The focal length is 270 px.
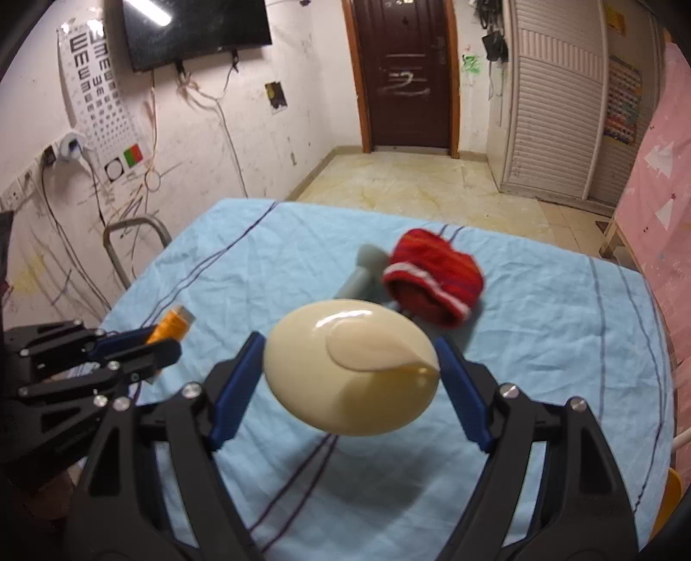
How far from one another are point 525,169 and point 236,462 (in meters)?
2.06

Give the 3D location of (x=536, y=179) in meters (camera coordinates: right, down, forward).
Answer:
(1.342, -0.668, 1.483)

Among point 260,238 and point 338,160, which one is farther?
point 338,160

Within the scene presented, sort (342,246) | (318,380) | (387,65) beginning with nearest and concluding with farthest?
(318,380)
(342,246)
(387,65)

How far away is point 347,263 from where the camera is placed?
0.23 meters

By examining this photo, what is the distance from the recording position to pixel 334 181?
6.592 feet

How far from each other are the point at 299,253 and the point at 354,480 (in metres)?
0.20

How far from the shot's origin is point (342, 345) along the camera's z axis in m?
0.10

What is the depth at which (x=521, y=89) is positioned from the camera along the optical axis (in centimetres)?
109.0

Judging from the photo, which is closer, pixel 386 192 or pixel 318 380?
pixel 318 380

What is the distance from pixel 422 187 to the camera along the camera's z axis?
1800 millimetres

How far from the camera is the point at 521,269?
0.20 meters

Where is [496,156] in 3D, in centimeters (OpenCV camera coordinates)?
(111.9, -88.5, 167.3)

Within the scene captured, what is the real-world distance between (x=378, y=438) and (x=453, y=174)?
2.14 metres

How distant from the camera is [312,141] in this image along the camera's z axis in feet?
6.59

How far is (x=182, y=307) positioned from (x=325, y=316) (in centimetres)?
10.1

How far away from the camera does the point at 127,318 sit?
21.0 centimetres

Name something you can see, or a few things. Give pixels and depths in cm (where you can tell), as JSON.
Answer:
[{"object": "cream oval lid", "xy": [351, 367], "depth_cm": 9.3}, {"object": "counter", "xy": [562, 324], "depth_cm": 15.3}, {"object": "eye chart", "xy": [97, 86]}]
